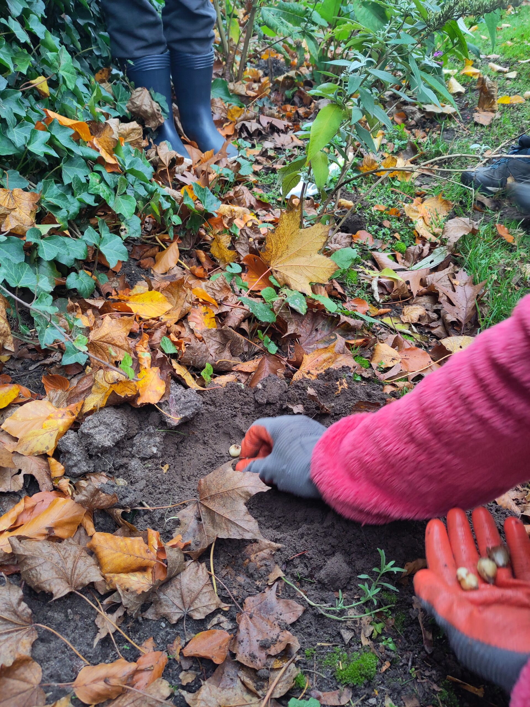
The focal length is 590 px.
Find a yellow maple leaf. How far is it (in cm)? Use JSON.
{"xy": [297, 253], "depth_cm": 99.2}
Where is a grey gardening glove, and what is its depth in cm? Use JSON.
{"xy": [282, 452], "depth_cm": 77.1}
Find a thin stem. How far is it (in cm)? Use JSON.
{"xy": [111, 622], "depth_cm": 66.2}
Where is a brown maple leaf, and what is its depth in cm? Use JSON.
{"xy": [220, 509], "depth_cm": 73.1}
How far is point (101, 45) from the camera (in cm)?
126.8
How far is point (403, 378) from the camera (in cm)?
95.6
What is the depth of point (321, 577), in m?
0.712
